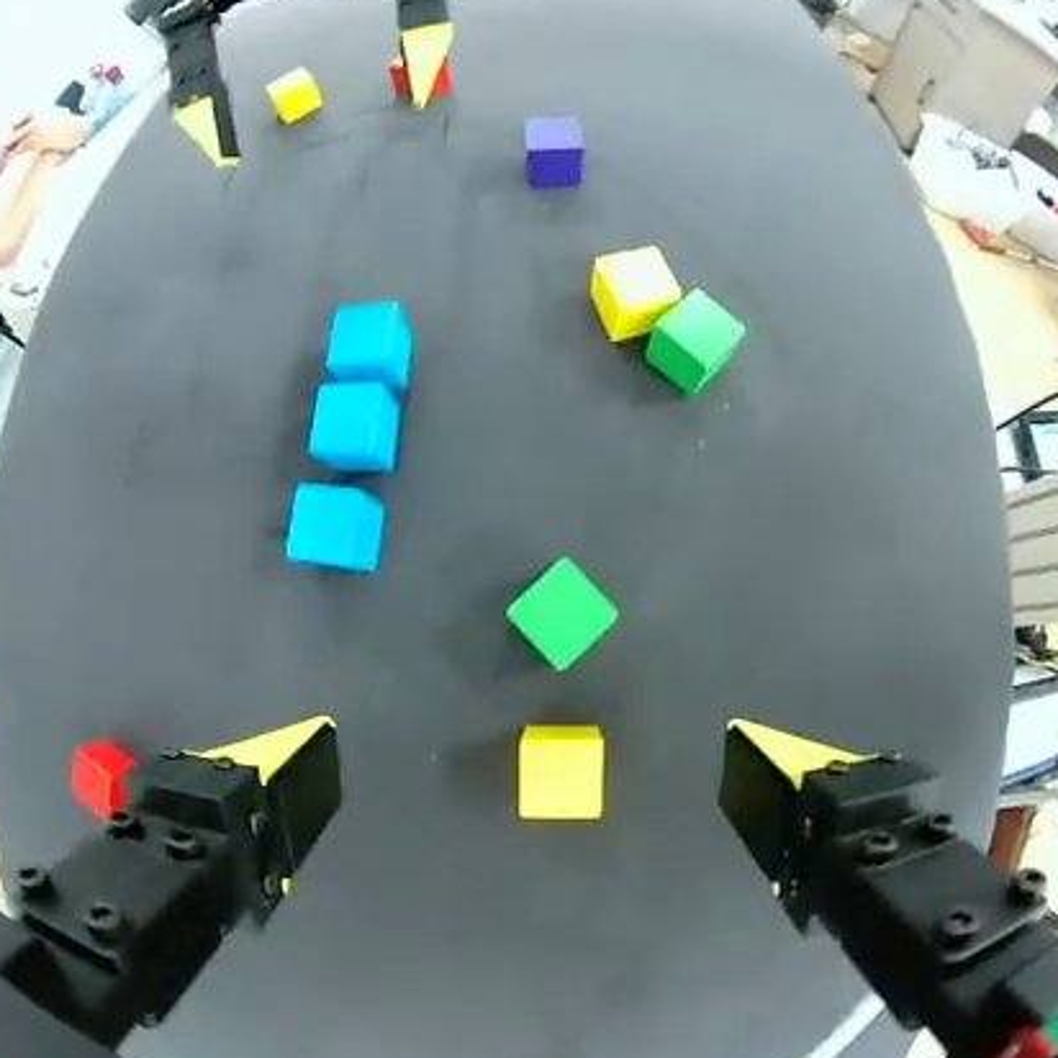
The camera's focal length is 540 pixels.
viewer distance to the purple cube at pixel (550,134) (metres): 0.24
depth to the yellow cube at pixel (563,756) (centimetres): 18
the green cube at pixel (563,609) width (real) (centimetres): 3
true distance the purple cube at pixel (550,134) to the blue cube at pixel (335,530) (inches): 9
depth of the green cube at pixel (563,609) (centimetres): 19
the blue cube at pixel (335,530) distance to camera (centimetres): 20
